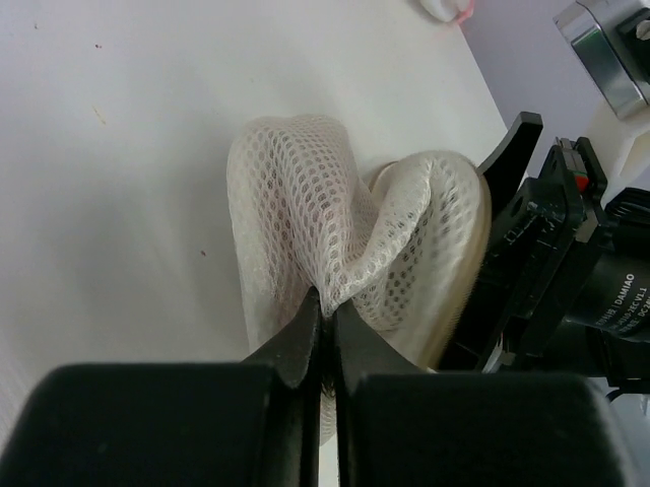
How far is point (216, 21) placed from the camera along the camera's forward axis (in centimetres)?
29.7

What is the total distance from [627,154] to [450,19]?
1.656 feet

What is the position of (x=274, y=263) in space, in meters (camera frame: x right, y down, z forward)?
(-0.021, 0.007, 0.149)

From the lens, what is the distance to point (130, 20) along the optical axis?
251 millimetres

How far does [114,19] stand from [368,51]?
0.258 metres

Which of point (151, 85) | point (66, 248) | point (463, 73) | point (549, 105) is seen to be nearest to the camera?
point (66, 248)

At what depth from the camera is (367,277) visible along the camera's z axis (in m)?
0.124

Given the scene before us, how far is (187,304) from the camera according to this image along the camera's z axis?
22.5 cm

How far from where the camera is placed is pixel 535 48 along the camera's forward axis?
0.611m

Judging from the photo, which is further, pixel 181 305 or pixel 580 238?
pixel 181 305

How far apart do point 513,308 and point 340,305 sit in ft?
0.269

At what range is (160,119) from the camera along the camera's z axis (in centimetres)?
24.6

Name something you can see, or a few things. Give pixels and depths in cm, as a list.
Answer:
- laundry bag (305, 203): 13.7 cm

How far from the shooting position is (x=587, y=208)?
146 millimetres

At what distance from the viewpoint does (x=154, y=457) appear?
1.20 inches

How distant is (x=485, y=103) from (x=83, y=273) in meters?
0.581

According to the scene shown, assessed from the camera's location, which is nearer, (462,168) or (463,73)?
(462,168)

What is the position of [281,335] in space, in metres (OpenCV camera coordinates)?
(-0.012, 0.022, 0.097)
